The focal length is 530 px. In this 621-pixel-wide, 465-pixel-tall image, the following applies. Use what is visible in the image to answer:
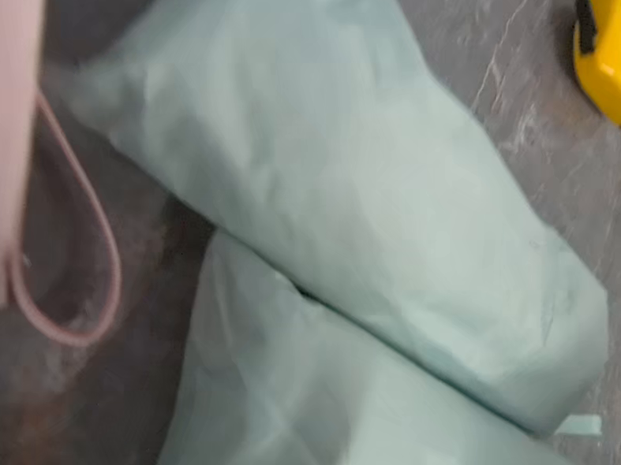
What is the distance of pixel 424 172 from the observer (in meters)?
0.127

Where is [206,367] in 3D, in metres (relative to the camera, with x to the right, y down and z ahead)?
(-0.021, 0.028, 0.117)

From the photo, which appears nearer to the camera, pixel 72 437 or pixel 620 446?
pixel 72 437

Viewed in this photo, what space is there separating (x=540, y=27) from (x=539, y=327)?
0.155 meters

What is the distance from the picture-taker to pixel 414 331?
14.2 cm

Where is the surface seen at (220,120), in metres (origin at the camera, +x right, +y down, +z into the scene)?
(-0.016, -0.020, 0.107)

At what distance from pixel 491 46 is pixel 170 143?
0.536 feet

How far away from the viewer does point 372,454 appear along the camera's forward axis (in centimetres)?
11.6

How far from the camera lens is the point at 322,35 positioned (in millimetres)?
112

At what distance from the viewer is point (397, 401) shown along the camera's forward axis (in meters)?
0.126

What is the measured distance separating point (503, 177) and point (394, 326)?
0.049 m

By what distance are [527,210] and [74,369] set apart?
0.121 meters

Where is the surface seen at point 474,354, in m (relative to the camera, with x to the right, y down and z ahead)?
(0.049, 0.034, 0.149)

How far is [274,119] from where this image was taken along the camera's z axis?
110 millimetres

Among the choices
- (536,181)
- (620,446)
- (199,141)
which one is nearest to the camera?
(199,141)

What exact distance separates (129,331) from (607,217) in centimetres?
25.7

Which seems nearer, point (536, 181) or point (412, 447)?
point (412, 447)

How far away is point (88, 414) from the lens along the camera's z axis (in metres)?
0.121

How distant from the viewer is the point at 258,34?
10.6cm

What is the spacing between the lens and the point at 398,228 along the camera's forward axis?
12.7cm

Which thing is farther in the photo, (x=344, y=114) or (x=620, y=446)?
(x=620, y=446)

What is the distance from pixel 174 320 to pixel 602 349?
0.456 feet

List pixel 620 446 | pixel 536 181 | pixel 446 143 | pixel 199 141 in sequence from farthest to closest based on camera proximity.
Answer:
1. pixel 620 446
2. pixel 536 181
3. pixel 446 143
4. pixel 199 141
